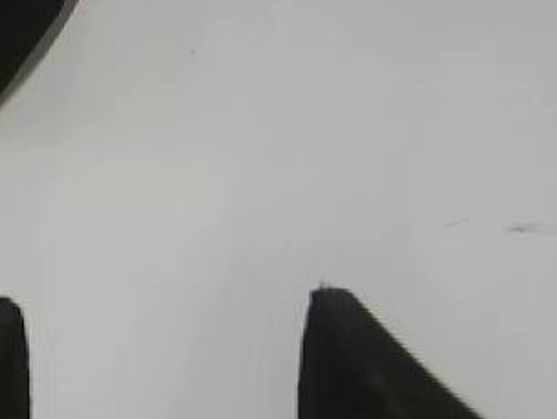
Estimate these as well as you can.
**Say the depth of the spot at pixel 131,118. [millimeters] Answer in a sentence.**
The z-distance from the camera to the spot at pixel 131,118 is 406 mm.

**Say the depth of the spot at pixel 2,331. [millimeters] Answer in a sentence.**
The z-distance from the camera to the spot at pixel 2,331 is 101 mm.

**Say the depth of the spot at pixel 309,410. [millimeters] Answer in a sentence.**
The z-distance from the camera to the spot at pixel 309,410 is 117 mm.

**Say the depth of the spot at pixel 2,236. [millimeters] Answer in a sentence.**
The z-distance from the camera to the spot at pixel 2,236 is 368 mm.

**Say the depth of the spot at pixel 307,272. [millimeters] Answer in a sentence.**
The z-distance from the camera to the spot at pixel 307,272 is 380 mm.

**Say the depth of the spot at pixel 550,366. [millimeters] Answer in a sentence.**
The z-distance from the camera to the spot at pixel 550,366 is 376 mm.

